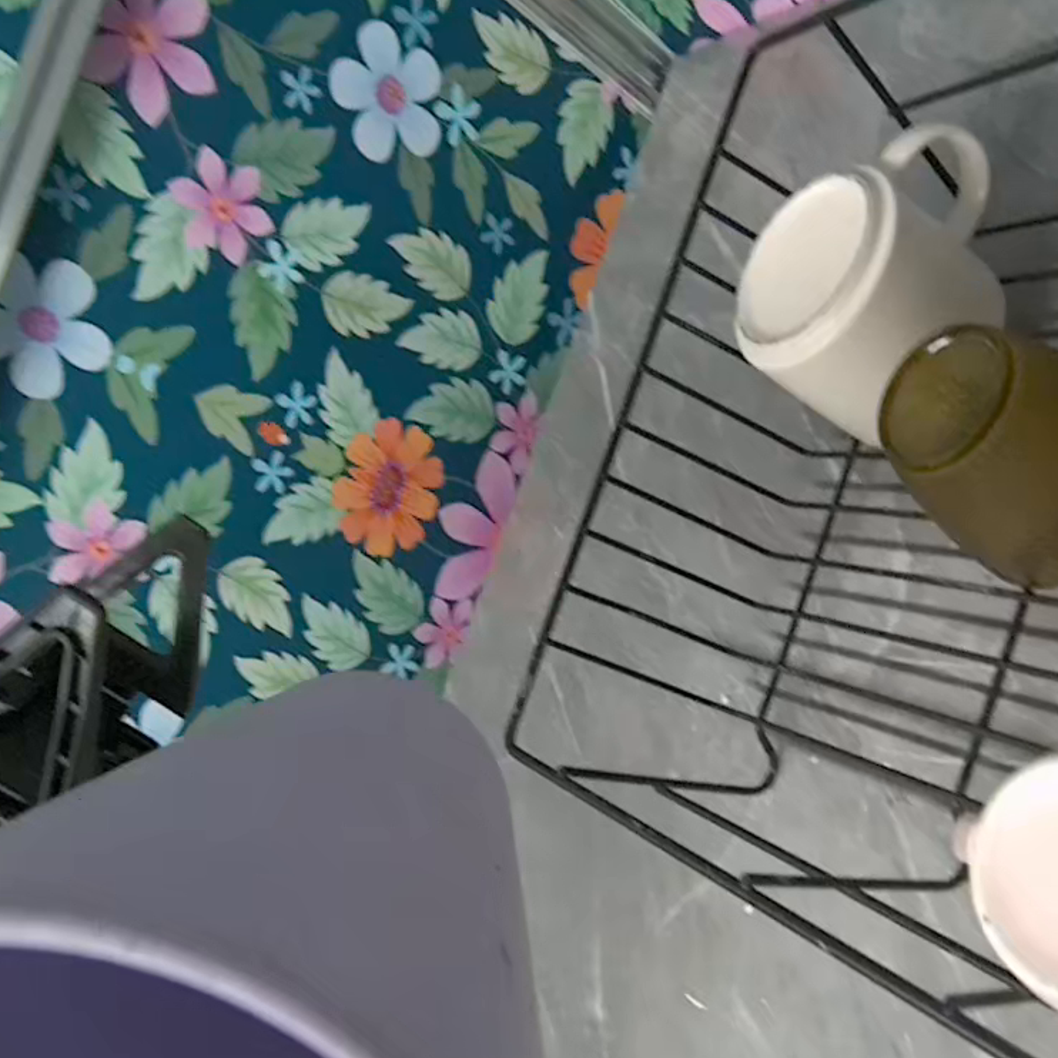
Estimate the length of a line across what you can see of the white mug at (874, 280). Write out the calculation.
True size ≈ 12.0 cm
Edge pixels: (774, 379), (988, 169)
Apparent size = √((988 - 774)² + (379 - 169)²) = 300 px
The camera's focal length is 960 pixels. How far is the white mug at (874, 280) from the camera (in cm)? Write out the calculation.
Depth = focal length · true size / apparent size = 960 · 12.0 / 300 = 38.4 cm
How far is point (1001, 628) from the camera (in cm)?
39.1
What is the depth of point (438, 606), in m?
0.82
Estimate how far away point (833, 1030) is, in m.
0.41
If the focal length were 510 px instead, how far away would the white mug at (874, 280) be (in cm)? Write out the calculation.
Depth = focal length · true size / apparent size = 510 · 12.0 / 300 = 20.4 cm
